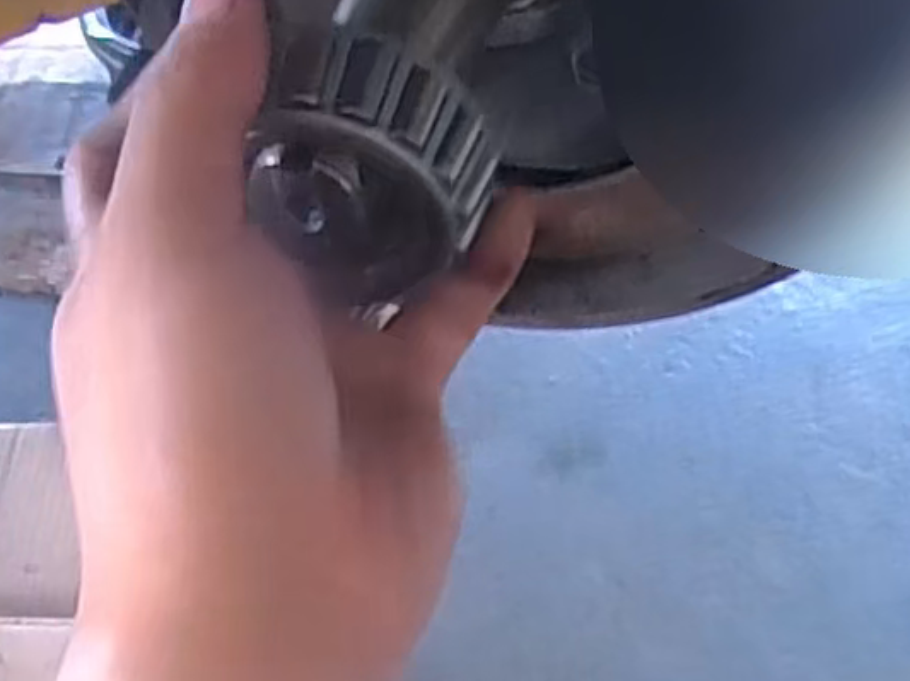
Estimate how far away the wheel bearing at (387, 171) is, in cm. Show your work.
Endpoints: (372, 36), (372, 311)
True size ≈ 5.7 cm
Size in the image = 311 - 36 = 275 px
Focal length ≈ 1090 px
Depth = focal length × true size / size in the image = 1090 × 5.7 / 275 = 22.6 cm
